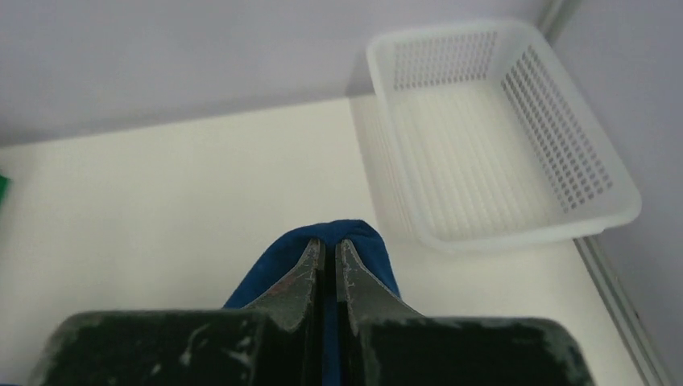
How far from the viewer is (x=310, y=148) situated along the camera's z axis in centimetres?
55.5

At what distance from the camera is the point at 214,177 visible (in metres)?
0.532

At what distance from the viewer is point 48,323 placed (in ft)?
1.443

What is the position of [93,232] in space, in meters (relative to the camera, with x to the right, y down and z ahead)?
(-0.356, 0.054, 0.495)

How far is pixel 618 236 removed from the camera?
1.510ft

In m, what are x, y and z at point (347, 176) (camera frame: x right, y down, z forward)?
(0.009, -0.029, 0.530)

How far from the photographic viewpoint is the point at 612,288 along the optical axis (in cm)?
44.5

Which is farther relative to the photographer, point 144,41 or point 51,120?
point 51,120

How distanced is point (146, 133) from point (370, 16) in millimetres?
402

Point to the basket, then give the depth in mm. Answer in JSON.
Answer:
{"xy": [597, 202], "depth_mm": 434}

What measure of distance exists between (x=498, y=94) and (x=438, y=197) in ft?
0.771

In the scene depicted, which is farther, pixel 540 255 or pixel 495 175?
pixel 495 175

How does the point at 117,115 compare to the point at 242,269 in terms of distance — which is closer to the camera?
the point at 242,269

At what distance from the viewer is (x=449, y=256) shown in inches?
18.47

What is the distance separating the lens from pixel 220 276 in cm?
46.3

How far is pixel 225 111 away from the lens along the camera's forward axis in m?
0.592

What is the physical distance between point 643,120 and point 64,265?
770 millimetres

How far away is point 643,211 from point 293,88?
20.58 inches
